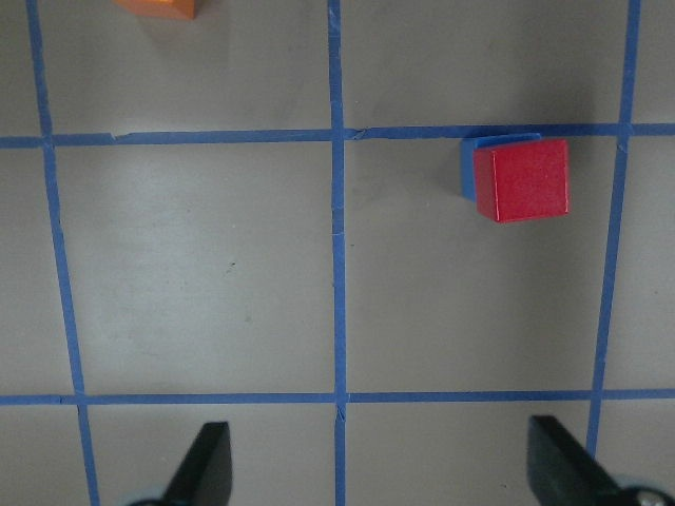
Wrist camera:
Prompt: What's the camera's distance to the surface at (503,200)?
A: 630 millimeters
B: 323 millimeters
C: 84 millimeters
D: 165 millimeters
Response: B

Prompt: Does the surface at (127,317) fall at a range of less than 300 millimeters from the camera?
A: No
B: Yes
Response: A

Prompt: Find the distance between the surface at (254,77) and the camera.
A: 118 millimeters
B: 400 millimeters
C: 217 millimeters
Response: B

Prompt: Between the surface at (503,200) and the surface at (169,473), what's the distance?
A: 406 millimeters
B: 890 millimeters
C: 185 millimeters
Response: A

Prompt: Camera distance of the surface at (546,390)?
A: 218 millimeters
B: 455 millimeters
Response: B

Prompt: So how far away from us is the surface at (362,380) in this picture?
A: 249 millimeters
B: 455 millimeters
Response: B

